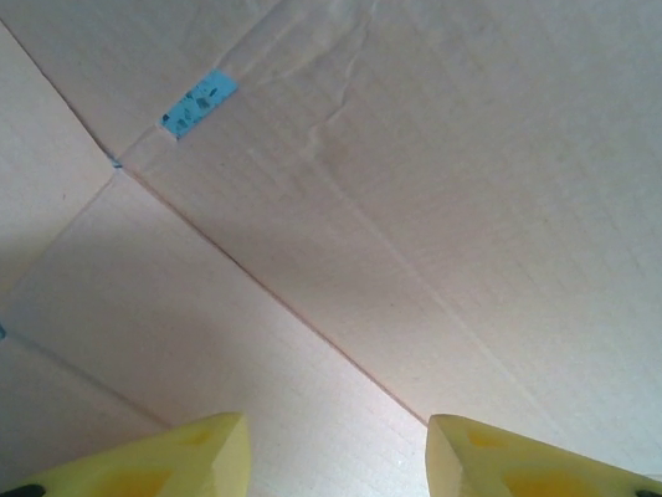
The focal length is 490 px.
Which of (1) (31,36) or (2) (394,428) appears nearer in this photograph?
(1) (31,36)

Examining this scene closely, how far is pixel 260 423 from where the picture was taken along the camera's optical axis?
11.0 centimetres

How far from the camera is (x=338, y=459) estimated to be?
0.122 m

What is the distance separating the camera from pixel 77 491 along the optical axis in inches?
2.46

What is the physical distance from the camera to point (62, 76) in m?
0.092

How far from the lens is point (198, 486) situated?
6.4cm

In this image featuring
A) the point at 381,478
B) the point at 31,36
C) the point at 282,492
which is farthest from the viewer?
the point at 381,478

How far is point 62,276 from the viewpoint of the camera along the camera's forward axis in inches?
3.51

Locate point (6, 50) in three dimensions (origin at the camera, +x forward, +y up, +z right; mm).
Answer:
(91, 37, -61)

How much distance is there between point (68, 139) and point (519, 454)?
9.9 centimetres

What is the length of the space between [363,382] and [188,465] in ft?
0.236

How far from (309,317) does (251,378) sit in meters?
0.021

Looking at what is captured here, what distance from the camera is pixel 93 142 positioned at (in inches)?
3.88

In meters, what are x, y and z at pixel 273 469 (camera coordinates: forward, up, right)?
(0.110, -0.051, -0.013)

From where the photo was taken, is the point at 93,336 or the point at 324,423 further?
the point at 324,423

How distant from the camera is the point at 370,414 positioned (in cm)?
13.4

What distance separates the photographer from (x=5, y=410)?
0.078 m

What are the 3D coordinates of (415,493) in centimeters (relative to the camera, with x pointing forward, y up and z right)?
(13.9, -7.2, 2.5)

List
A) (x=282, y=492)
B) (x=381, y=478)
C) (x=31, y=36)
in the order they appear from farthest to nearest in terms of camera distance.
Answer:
(x=381, y=478) > (x=282, y=492) > (x=31, y=36)

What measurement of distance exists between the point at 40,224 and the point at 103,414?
3.7 centimetres

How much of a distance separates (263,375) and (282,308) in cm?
1.7

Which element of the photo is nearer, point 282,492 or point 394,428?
point 282,492

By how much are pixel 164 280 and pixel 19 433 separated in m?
0.038
